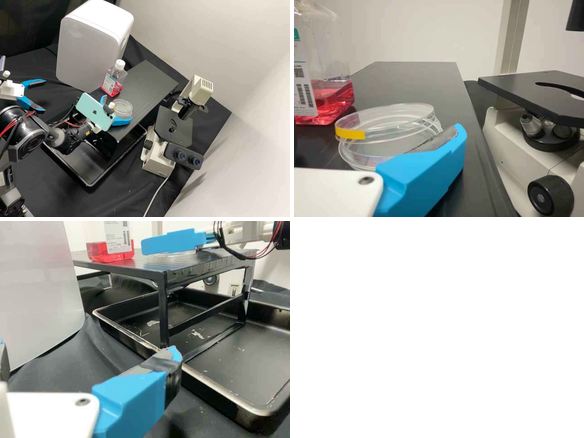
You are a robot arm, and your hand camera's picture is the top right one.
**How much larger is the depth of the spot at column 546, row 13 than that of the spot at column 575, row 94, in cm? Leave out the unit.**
60.8

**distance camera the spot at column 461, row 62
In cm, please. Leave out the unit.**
102.9

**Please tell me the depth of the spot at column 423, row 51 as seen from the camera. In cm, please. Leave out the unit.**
99.2

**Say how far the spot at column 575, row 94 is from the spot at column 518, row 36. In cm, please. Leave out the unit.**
15.4

